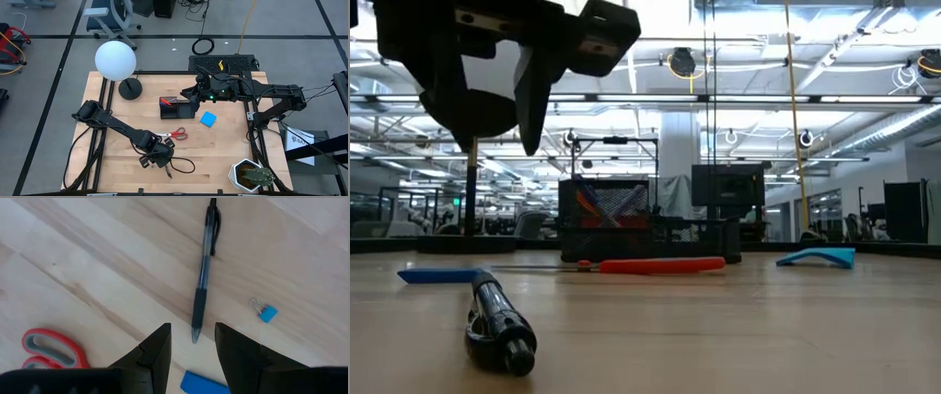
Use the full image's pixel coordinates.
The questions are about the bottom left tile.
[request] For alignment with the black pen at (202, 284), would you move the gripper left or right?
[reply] right
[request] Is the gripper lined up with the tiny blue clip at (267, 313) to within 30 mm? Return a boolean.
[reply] false
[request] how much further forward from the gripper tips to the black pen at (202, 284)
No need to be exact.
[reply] ~7 cm
